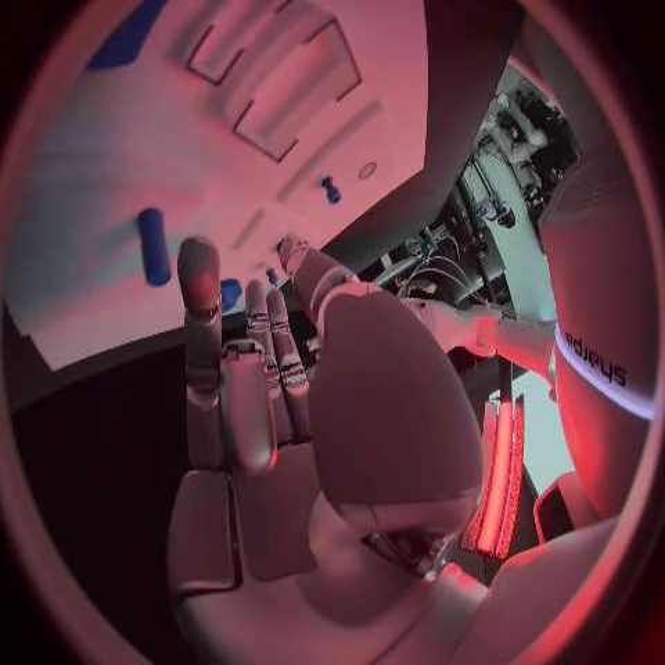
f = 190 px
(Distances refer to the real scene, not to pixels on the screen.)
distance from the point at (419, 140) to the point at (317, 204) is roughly fourteen centimetres
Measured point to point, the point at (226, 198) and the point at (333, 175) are ten centimetres apart.
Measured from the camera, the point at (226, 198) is twelve centimetres away.
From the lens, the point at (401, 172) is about twenty-one centimetres away.
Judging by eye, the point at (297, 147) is eleven centimetres from the camera.
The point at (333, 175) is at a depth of sixteen centimetres.
